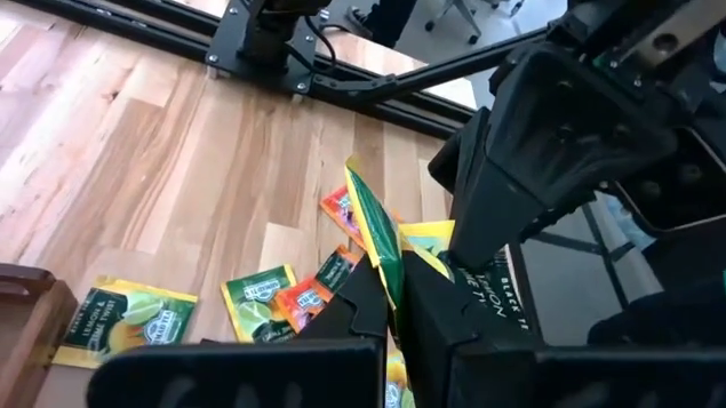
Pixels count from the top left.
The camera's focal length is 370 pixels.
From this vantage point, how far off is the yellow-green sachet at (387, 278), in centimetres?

8 cm

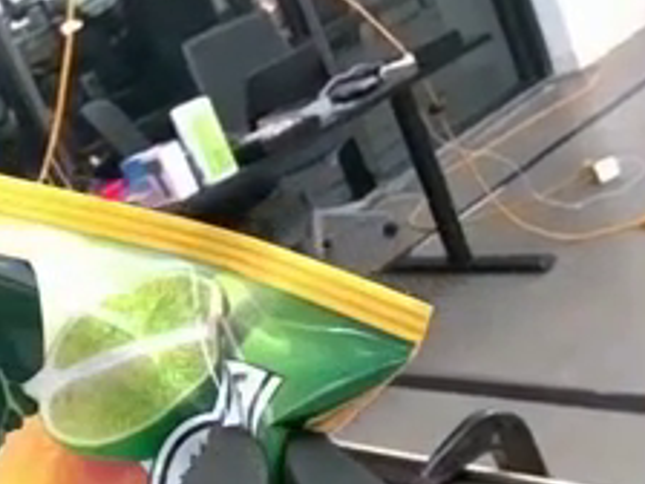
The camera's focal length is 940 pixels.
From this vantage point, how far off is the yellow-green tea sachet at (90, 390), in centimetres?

11 cm

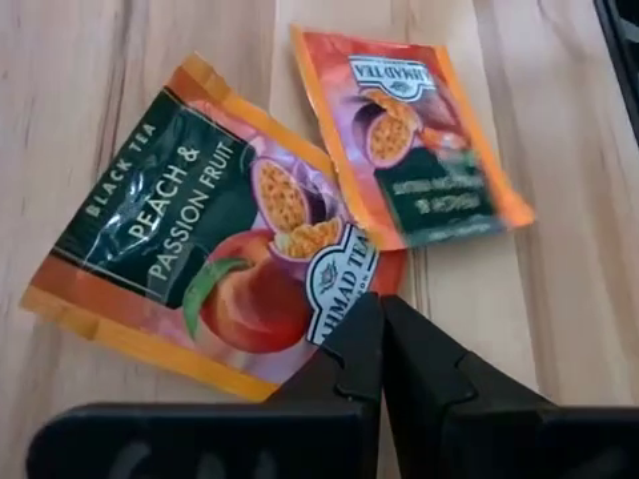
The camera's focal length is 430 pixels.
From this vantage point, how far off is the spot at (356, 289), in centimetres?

11 cm

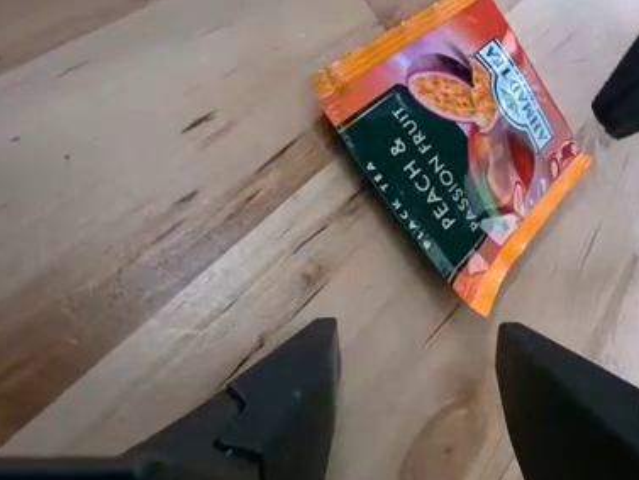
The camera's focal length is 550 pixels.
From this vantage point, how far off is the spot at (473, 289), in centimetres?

13 cm

